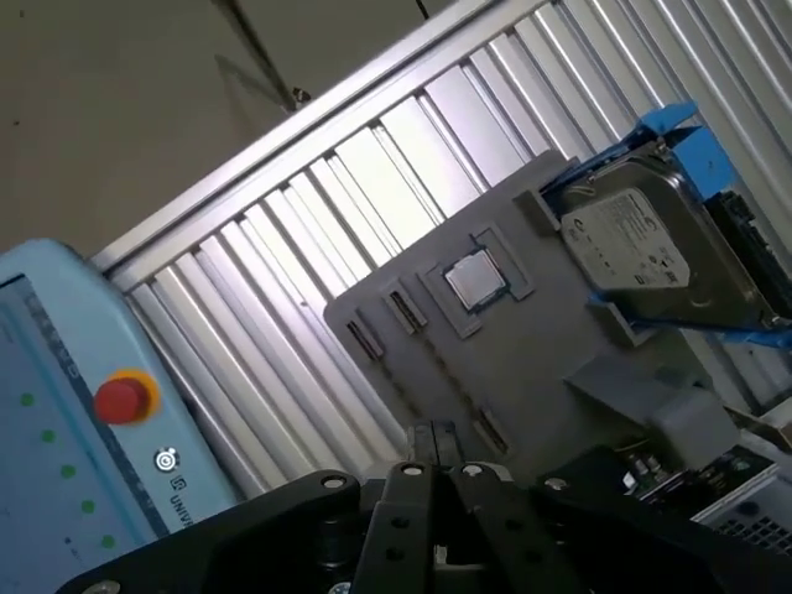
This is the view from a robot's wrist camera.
Q: Width of the small square silver chip please. (Unit: mm)
A: 34 millimetres
Q: What depth does the camera see the small square silver chip at in mm?
A: 339 millimetres
